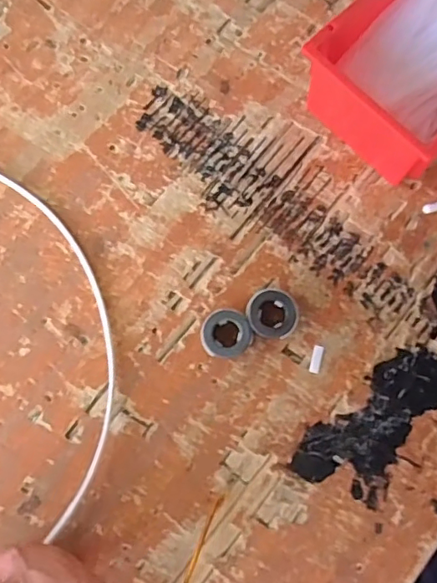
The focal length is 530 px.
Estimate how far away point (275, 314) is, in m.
0.50
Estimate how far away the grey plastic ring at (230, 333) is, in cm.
51.1
